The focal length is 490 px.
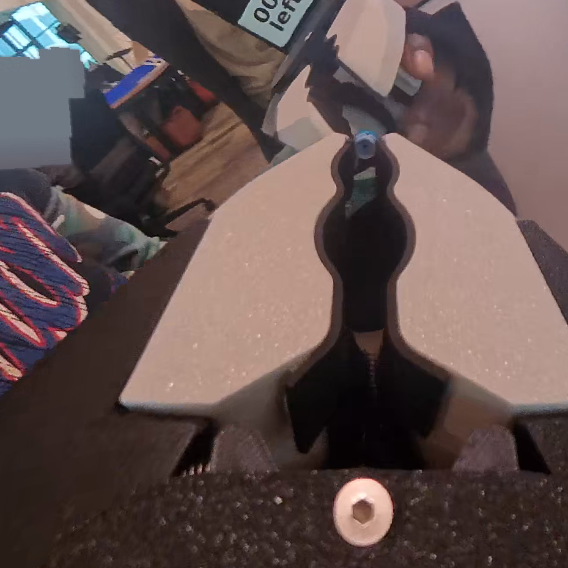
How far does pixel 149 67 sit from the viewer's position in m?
4.433

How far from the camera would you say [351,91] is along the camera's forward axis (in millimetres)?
189

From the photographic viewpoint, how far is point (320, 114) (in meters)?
0.159

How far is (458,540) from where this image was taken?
5.3cm

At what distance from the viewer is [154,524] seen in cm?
5.8

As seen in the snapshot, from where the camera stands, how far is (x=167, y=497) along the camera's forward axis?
0.060 metres

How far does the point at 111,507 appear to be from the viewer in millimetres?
65

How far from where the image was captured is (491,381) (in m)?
0.068
